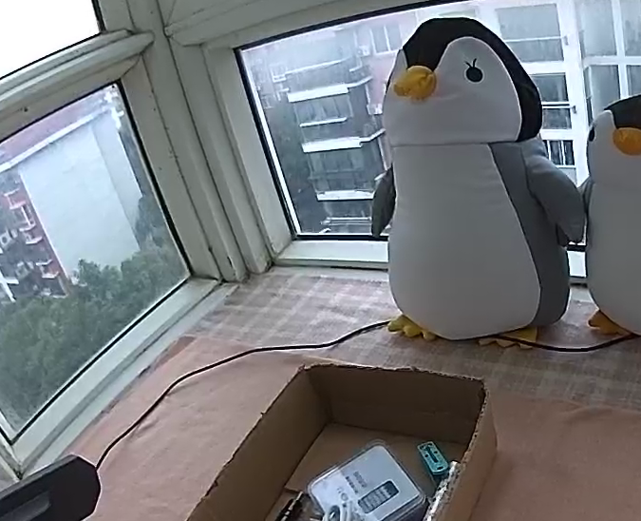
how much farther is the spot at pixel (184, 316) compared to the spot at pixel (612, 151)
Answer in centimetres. 38.9 centimeters.
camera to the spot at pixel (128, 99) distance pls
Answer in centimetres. 74.0 centimeters.
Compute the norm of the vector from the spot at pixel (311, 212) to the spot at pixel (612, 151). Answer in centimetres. 48.0 centimeters.
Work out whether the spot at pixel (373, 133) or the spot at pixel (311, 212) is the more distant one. The spot at pixel (311, 212).
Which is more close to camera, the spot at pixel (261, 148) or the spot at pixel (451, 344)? The spot at pixel (451, 344).
